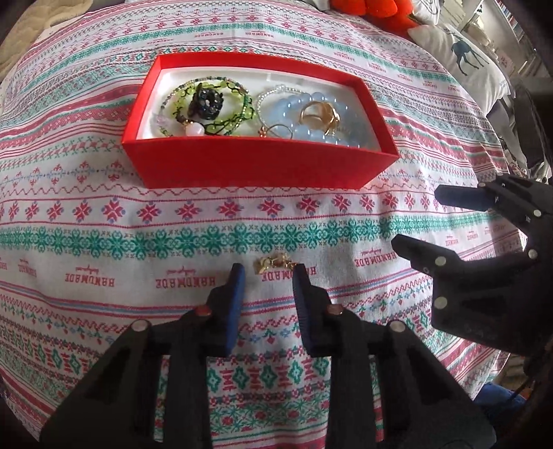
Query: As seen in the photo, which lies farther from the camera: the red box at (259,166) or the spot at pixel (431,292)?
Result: The spot at pixel (431,292)
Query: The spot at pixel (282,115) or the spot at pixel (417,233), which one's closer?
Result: The spot at pixel (282,115)
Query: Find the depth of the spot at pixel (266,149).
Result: 11.2 centimetres
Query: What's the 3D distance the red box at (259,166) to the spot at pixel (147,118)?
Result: 8.0 centimetres
